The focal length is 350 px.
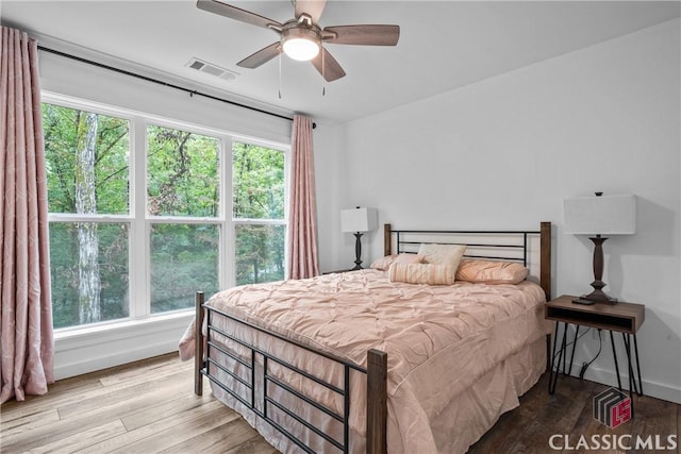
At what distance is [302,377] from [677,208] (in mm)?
2706

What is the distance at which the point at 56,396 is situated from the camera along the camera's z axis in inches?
97.6

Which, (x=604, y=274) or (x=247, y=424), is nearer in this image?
(x=247, y=424)

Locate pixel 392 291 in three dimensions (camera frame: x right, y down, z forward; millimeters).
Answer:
(379, 476, 2545)

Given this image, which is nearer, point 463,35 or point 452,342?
point 452,342

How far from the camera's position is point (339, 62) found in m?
2.98

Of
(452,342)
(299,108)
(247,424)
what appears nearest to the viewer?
(452,342)

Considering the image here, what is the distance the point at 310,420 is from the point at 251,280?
2609 millimetres

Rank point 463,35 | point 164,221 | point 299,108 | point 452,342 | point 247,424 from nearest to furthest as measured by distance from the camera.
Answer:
point 452,342 < point 247,424 < point 463,35 < point 164,221 < point 299,108

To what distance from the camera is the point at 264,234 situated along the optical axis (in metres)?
4.23

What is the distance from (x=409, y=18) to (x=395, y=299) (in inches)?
74.4

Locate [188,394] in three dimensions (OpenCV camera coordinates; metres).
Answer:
(-1.09, 1.20, 2.48)

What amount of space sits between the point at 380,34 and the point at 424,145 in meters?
1.98

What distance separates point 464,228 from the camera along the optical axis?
138 inches

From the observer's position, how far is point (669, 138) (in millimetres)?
2400

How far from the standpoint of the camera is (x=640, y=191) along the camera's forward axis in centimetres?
251

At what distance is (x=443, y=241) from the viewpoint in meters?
3.65

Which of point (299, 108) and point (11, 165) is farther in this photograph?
point (299, 108)

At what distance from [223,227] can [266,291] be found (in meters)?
1.61

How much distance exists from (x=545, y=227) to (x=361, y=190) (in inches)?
88.6

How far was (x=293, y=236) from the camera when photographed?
4207mm

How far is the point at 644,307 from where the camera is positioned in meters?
2.45

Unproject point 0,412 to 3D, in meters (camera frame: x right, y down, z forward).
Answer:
(-2.21, 1.21, 2.26)
